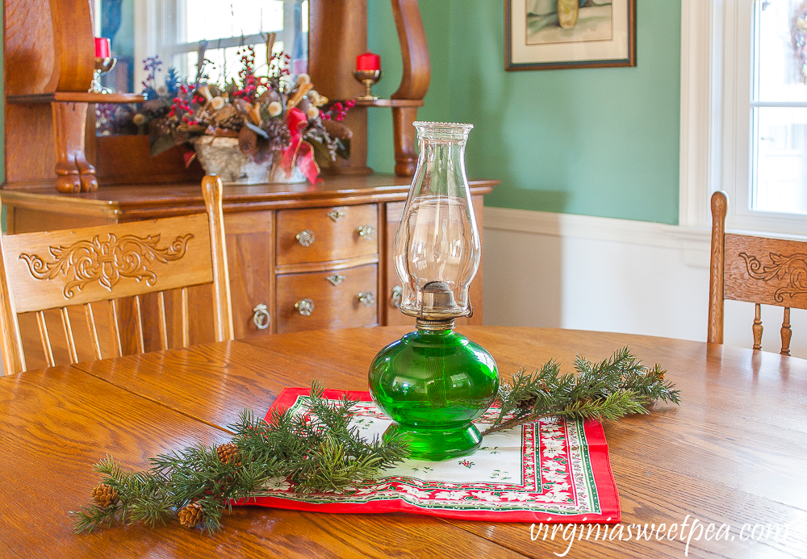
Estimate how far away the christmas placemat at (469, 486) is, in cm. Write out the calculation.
Opposite edges: (253, 495), (618, 522)
Real size: about 36.5 cm
Apparent size = sqrt((618 - 253)^2 + (522 - 495)^2) = 366 px
Focal length: about 800 px
Distance from the camera = focal length * real size / apparent size = 800 * 36.5 / 366 = 79.8 cm
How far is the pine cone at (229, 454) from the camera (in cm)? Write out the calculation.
Opposite edges: (216, 452), (239, 452)
Real size: about 2.2 cm
Apparent size = 239 - 216 = 23 px
Distance from the camera = focal length * real size / apparent size = 800 * 2.2 / 23 = 76.5 cm
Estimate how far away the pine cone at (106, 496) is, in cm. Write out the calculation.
Opposite edges: (99, 483), (113, 503)
Real size: about 2.3 cm
Apparent size = sqrt((113 - 99)^2 + (503 - 483)^2) = 24 px
Distance from the camera = focal length * real size / apparent size = 800 * 2.3 / 24 = 76.7 cm
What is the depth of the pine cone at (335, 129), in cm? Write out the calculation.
Opposite edges: (322, 125), (352, 134)
Real size: about 10.8 cm
Apparent size = sqrt((352 - 322)^2 + (134 - 125)^2) = 31 px
Distance from the camera = focal length * real size / apparent size = 800 * 10.8 / 31 = 278.7 cm
